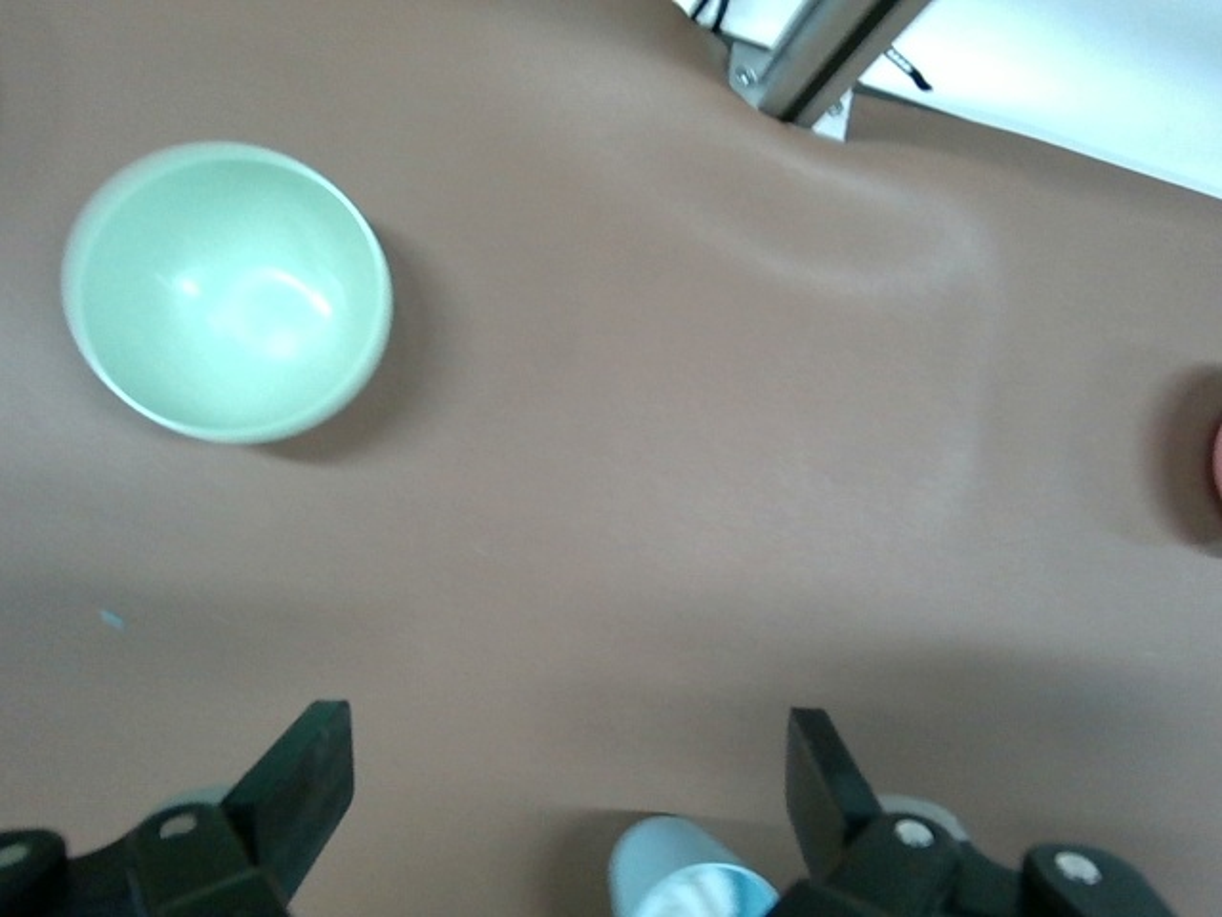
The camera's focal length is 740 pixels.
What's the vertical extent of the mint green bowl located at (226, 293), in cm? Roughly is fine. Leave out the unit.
6
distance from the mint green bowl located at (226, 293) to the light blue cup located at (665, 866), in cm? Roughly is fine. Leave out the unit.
35
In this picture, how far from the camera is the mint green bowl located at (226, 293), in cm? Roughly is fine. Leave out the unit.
37
